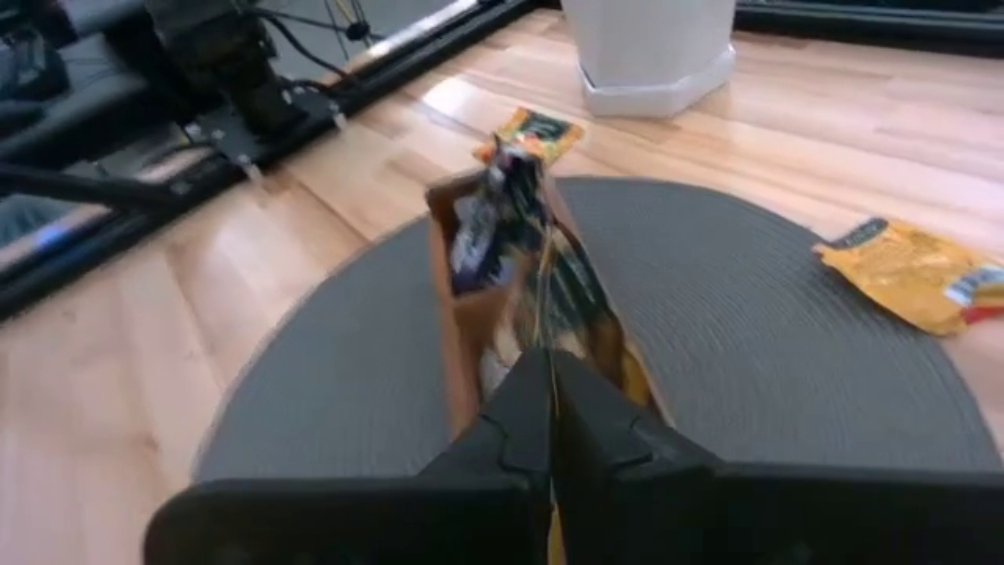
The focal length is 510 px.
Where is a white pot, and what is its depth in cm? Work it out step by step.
Position in the image: (656, 55)
Edge pixels: (579, 58), (733, 58)
Size in the image = 733 − 579 = 154 px
Physical size ≈ 12.1 cm
Distance from the camera = focal length × physical size ÷ size in the image = 510 × 12.1 ÷ 154 = 40.1 cm
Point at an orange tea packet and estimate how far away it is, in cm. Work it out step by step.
Position in the image: (538, 132)
Edge pixels: (493, 135), (581, 137)
Size in the image = √((581 − 493)² + (137 − 135)²) = 88 px
Physical size ≈ 7.8 cm
Distance from the camera = focal length × physical size ÷ size in the image = 510 × 7.8 ÷ 88 = 45.2 cm
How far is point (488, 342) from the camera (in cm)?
25.2
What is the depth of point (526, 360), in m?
0.10
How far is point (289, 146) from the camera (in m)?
0.54
